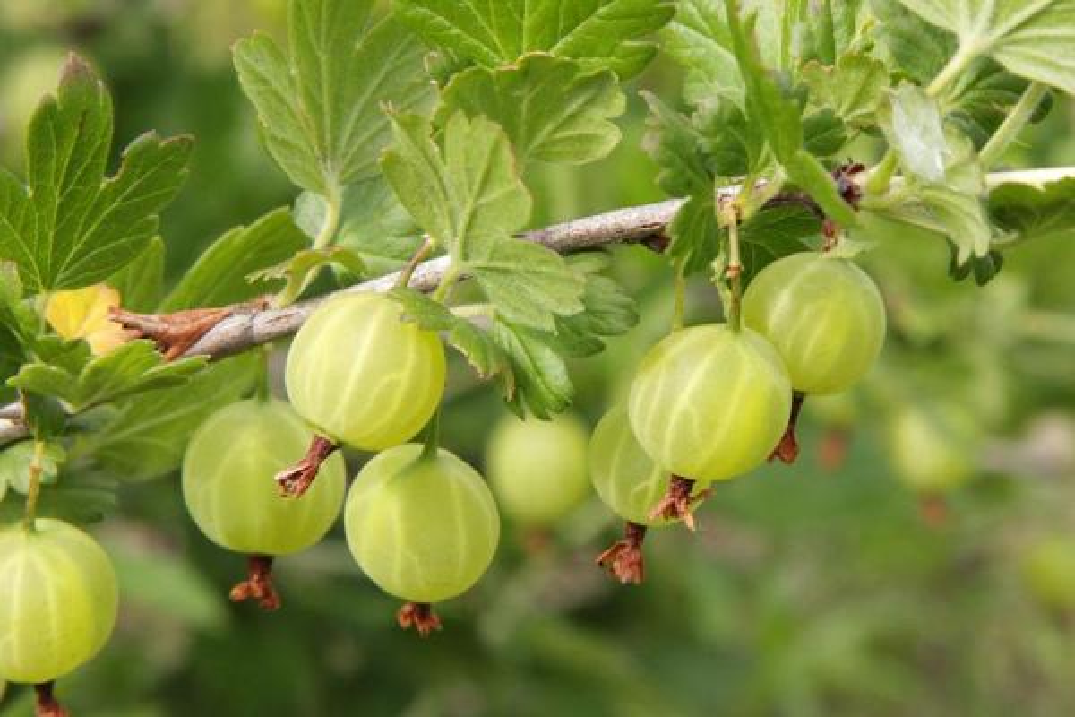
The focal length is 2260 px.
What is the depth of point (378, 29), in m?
0.249
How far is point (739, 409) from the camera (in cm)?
22.9
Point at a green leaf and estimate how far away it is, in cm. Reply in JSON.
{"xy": [481, 215], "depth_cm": 23.4}
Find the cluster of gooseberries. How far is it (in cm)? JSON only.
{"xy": [731, 393], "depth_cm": 22.8}
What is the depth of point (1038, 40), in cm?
23.1
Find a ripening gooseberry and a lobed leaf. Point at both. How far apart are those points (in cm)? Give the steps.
Ripening gooseberry: at (249, 484), depth ~ 25.4 cm
Lobed leaf: at (106, 375), depth ~ 23.9 cm
Offset in the image plane ~ 1.8 cm
Depth offset = 25.4 - 23.9 = 1.5 cm
Total distance = sqrt(offset in the image plane**2 + depth offset**2) = sqrt(1.8**2 + 1.5**2) = 2.3 cm
